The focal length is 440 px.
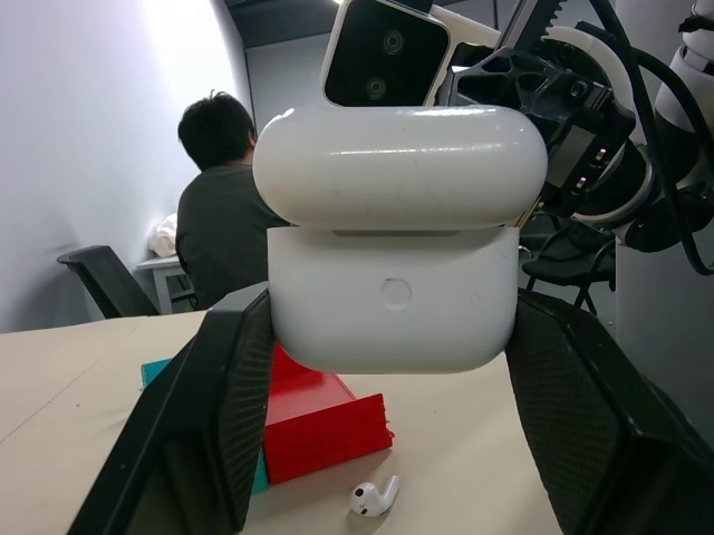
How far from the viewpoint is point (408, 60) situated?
170 millimetres

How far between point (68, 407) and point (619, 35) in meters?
0.48

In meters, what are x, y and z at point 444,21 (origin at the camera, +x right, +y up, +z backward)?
(0.035, 0.096, -0.166)

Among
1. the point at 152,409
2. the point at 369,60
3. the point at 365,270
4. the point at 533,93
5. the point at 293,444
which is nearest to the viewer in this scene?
the point at 152,409

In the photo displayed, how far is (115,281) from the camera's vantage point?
42.49 inches

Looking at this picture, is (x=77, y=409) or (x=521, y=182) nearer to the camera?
(x=521, y=182)

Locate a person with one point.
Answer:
(229,224)

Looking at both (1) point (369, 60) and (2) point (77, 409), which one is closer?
(1) point (369, 60)

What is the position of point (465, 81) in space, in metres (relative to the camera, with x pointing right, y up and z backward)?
(0.035, 0.060, -0.137)

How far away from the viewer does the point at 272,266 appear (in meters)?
0.09

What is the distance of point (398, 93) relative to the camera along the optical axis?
0.18m

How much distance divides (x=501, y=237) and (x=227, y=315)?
2.08 inches

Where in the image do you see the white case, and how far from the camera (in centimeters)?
[402,240], 8.3 centimeters

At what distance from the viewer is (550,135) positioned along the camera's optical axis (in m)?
0.13

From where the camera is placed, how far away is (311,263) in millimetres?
86

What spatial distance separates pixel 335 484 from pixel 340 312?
197 millimetres

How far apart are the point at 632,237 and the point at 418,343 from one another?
0.797ft

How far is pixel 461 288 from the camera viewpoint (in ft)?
0.28

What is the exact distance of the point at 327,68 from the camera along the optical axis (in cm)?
17.6
